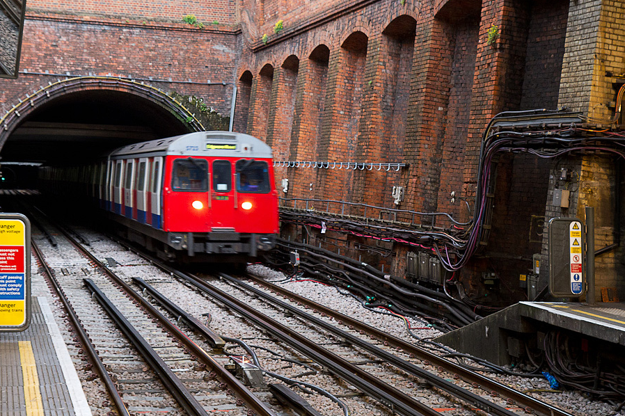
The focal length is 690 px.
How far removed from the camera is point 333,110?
724 inches

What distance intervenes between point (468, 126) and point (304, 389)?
8.06 metres

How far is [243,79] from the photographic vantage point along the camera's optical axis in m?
25.3

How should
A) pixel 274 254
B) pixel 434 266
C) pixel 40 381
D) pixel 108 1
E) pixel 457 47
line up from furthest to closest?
pixel 108 1, pixel 274 254, pixel 457 47, pixel 434 266, pixel 40 381

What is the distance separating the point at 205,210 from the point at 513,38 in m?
7.03

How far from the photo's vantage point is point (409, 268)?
482 inches

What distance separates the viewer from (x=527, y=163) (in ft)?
39.5

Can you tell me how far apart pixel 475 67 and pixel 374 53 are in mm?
4207

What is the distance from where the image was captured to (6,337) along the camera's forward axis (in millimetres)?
7601

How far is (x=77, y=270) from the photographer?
1554 cm

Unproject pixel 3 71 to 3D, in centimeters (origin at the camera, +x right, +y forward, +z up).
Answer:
(-319, 701, 141)

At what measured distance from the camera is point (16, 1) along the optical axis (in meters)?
7.15

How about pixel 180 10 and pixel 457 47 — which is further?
pixel 180 10

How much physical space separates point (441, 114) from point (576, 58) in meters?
4.66

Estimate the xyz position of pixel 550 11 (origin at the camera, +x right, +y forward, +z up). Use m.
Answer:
(4.21, 12.14, 3.47)

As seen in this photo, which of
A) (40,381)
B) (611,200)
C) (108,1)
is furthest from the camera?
(108,1)

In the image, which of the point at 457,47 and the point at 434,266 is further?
the point at 457,47

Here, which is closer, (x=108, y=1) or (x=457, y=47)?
(x=457, y=47)

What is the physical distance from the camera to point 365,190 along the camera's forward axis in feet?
53.0

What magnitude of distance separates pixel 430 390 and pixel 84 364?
158 inches

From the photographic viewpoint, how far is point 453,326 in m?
10.4

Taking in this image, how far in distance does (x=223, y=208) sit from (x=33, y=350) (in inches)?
305

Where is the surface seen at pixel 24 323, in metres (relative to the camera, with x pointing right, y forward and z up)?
(-3.01, 7.11, -1.21)
